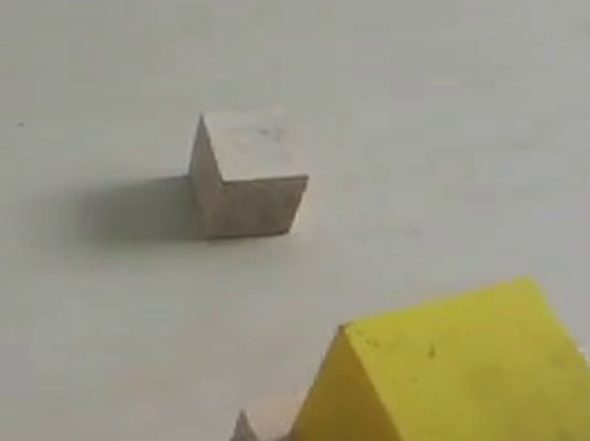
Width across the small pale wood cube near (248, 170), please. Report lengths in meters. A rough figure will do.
Roughly 0.05 m.

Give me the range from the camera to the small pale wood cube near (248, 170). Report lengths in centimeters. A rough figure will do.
The small pale wood cube near (248, 170) sits about 45 cm away.

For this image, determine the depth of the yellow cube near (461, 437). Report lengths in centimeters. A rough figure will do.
The camera is 27 cm from the yellow cube near (461, 437).

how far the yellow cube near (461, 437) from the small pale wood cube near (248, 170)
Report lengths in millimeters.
207 mm or so.

